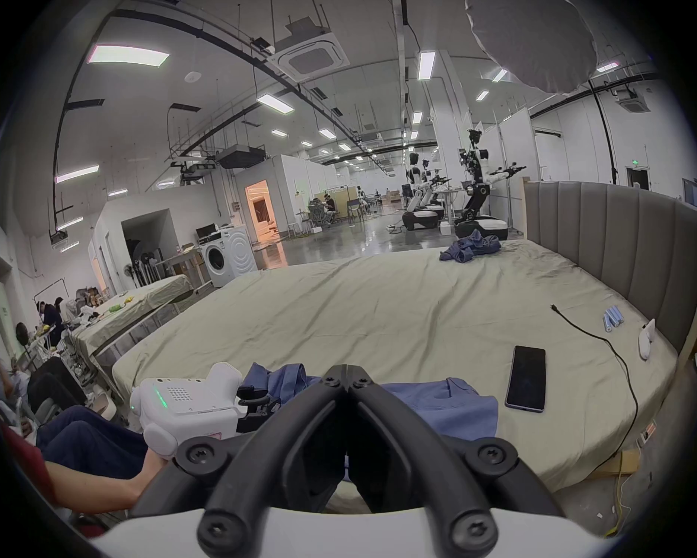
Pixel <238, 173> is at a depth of 691.6 centimetres.
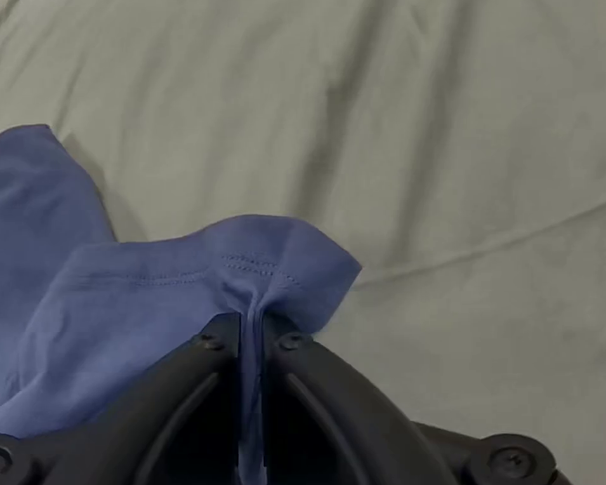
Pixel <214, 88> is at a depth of 18.0 centimetres.
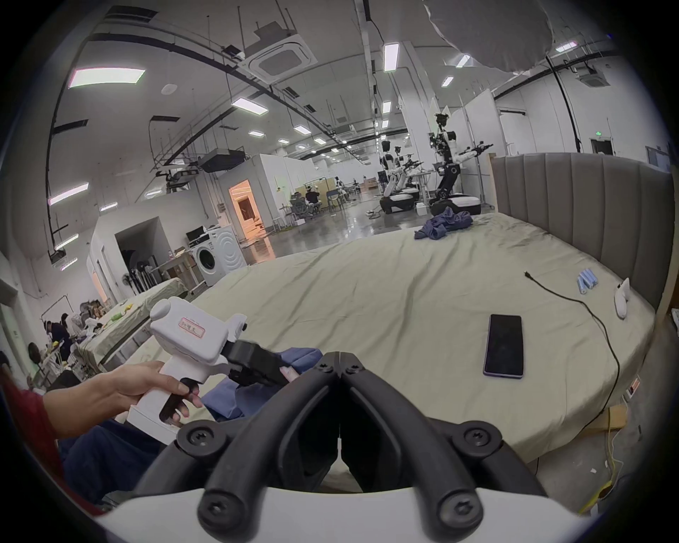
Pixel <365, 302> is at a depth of 56.2 centimetres.
